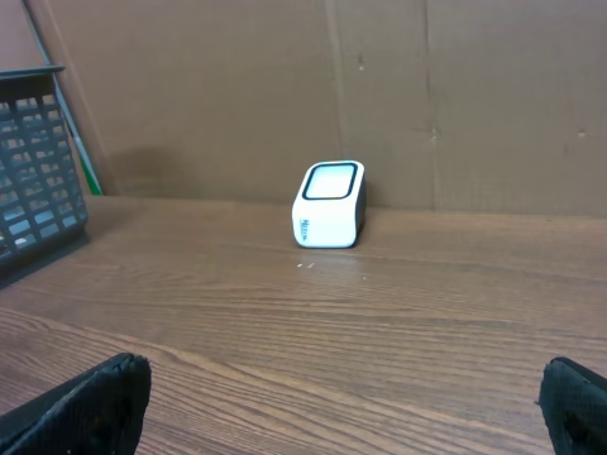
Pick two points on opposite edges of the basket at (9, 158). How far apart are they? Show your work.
Physical size ≈ 25.4 cm
Opposite edges: (1, 71), (17, 256)
Size in the image = √((17 - 1)² + (256 - 71)²) = 186 px
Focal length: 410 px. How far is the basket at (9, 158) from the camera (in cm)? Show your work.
Distance = focal length · physical size / size in the image = 410 · 25.4 / 186 = 56.0 cm
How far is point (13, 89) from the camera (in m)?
0.550
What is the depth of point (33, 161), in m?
0.588
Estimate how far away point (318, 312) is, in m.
0.436
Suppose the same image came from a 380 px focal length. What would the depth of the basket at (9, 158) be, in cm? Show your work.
Distance = focal length · physical size / size in the image = 380 · 25.4 / 186 = 51.9 cm
